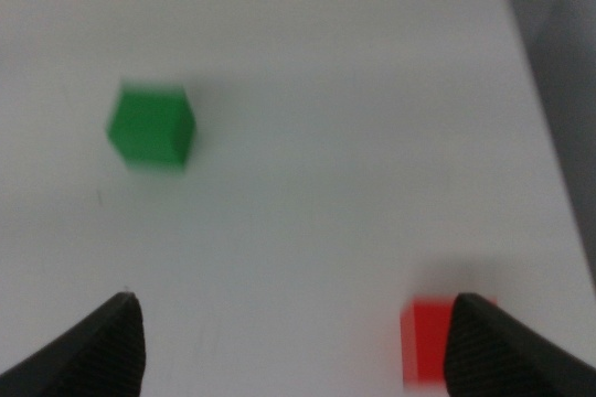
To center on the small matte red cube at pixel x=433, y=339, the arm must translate right.
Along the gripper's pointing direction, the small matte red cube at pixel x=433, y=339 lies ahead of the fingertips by 0.145 metres.
